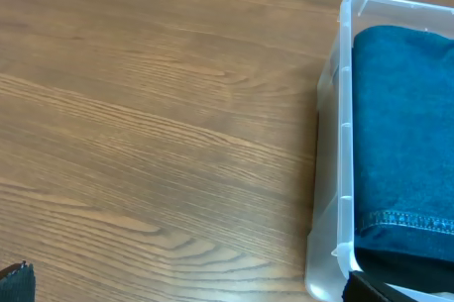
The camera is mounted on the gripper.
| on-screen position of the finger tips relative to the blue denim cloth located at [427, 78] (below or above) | Below. |
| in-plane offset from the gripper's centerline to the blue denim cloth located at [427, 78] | 0.269 metres right / 0.006 metres up. |
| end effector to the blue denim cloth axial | 0.296 metres. |
